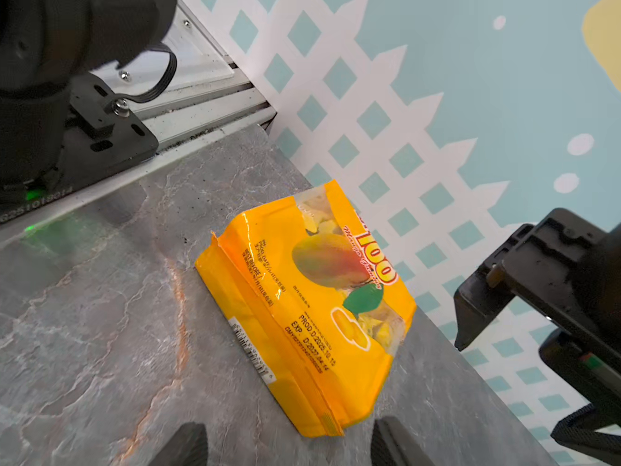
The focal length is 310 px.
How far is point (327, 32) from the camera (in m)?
0.352
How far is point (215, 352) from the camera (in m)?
0.202
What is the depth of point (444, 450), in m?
0.308
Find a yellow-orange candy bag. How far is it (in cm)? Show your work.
Location: (304, 307)
Opposite edges: (252, 209), (377, 398)
Apparent size = √((377 − 252)² + (398 − 209)²) = 227 px
Physical size ≈ 13.3 cm
Depth = focal length × physical size ÷ apparent size = 310 × 13.3 ÷ 227 = 18.2 cm
